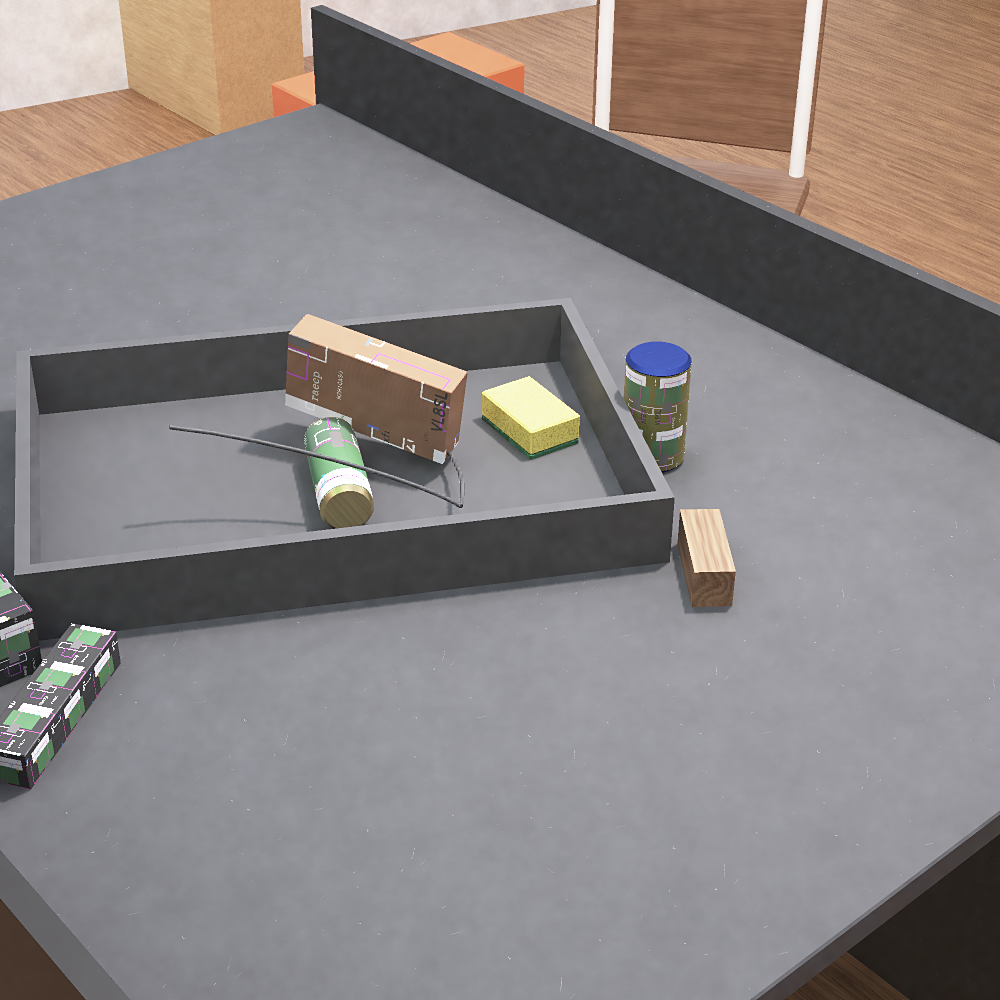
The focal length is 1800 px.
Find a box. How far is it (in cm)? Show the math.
Location: (375, 387)
Edge pixels: (287, 357), (460, 420)
Apparent span = √((460 - 287)² + (420 - 357)²) = 184 px
True span ≈ 18.7 cm
Depth = focal length · true span / apparent span = 1800 · 18.7 / 184 = 182.9 cm
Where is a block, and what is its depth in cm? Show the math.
Location: (706, 558)
Edge pixels: (682, 563), (730, 552)
Apparent span = √((730 - 682)² + (563 - 552)²) = 49 px
True span ≈ 4.5 cm
Depth = focal length · true span / apparent span = 1800 · 4.5 / 49 = 165.3 cm
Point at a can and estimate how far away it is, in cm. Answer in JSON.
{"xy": [338, 480], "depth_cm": 173.0}
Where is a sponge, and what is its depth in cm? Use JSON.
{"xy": [530, 417], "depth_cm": 185.9}
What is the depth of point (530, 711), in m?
1.540
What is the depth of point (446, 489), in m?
1.812
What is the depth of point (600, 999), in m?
1.285
